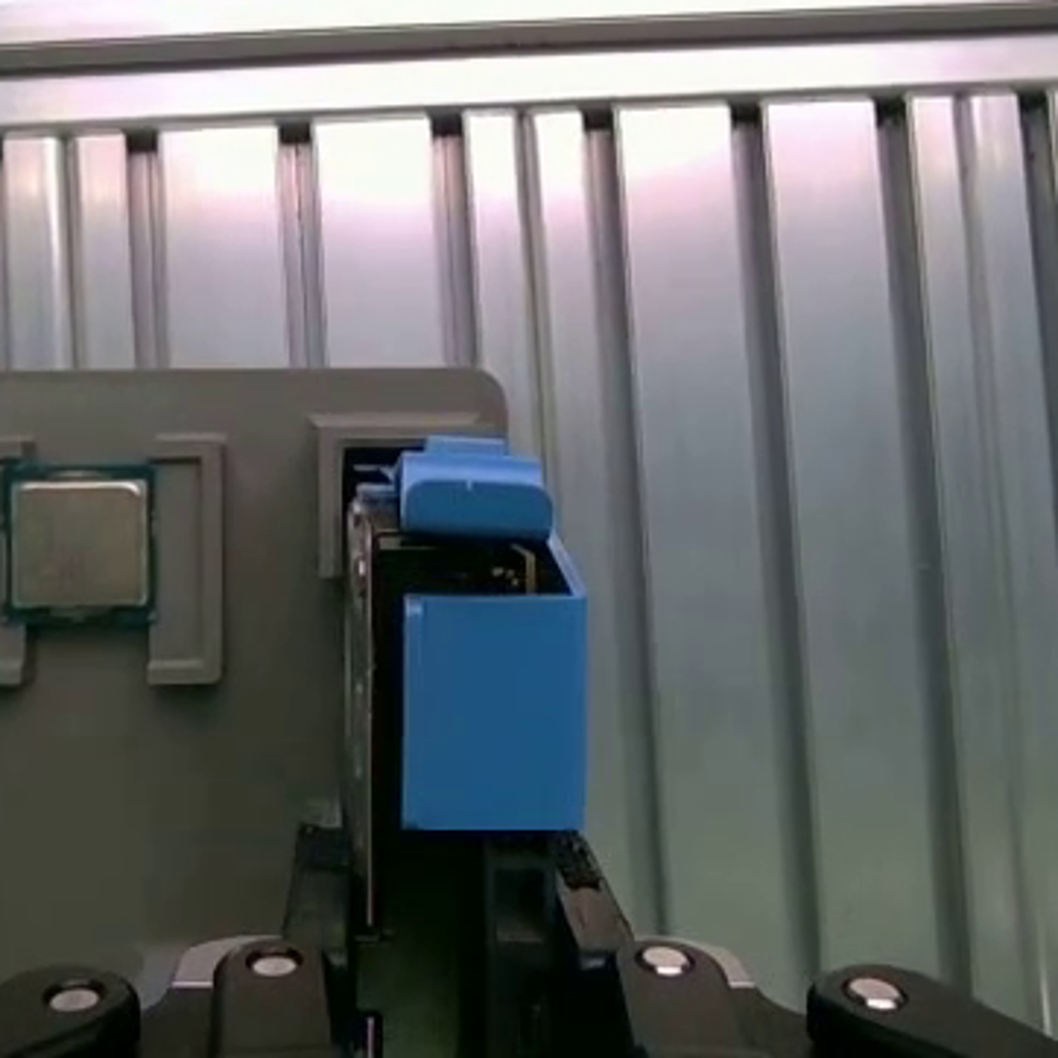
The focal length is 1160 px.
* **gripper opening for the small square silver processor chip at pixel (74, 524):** 3.3 centimetres
